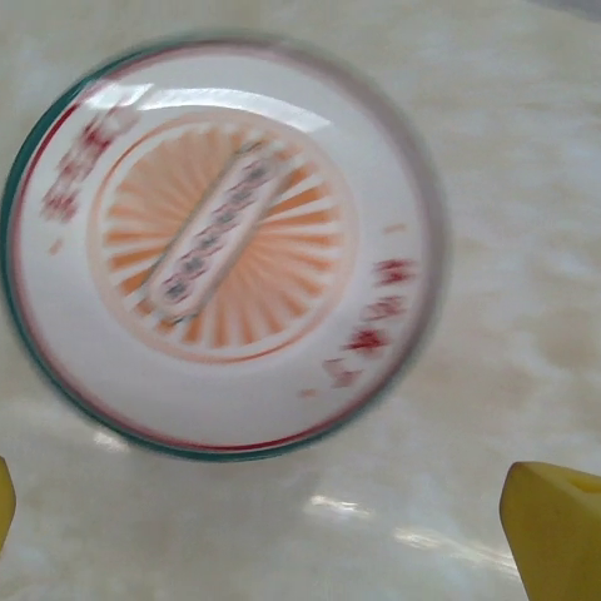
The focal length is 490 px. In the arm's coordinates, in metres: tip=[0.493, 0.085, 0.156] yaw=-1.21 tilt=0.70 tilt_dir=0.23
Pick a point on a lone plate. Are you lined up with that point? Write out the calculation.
Lone plate: at (224, 244)
Spot straight below the gripper: (226, 450)
Error right in the picture ≈ -0.002 m
Error up in the picture ≈ 0.098 m
Picture right, in the arm's axes = (cos(yaw), sin(yaw)) = (cos(-1.21), sin(-1.21)) = (0.353, -0.936)
Picture up, in the arm's axes = (-sin(yaw), cos(yaw)) = (0.936, 0.353)
Move = error right · picture right + error up · picture up = -0.002 · (0.353, -0.936) + 0.098 · (0.936, 0.353) = (0.091, 0.036) m
New position = tip + move = (0.493, 0.085) + (0.091, 0.036) = (0.584, 0.121) m
Length of the move = √(0.091² + 0.036²) = 0.098 m
Lined up (within 0.02 m)? 0.098 ≥ 0.02, so no
